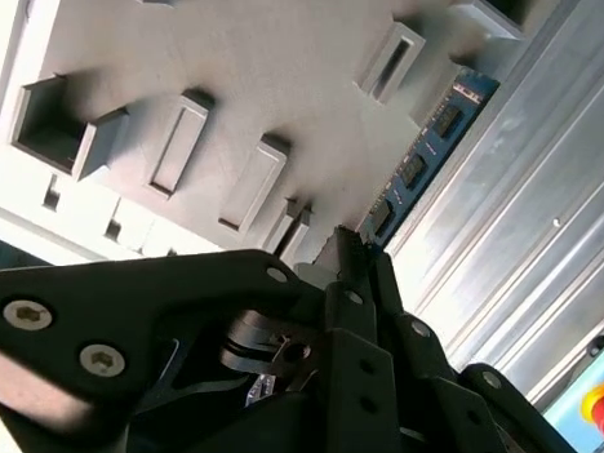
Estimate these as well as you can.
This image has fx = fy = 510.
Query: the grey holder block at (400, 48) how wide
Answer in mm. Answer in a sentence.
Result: To fit around the grey holder block at (400, 48), the fingers should spread 17mm.
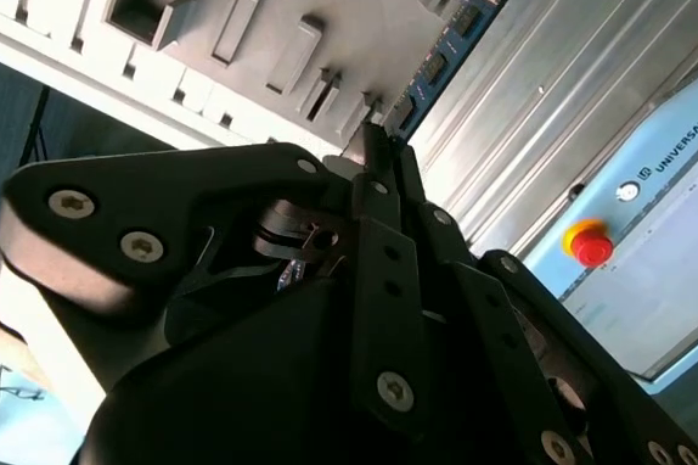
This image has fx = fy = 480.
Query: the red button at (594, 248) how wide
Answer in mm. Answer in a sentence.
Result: To fit around the red button at (594, 248), the fingers should spread 30mm.
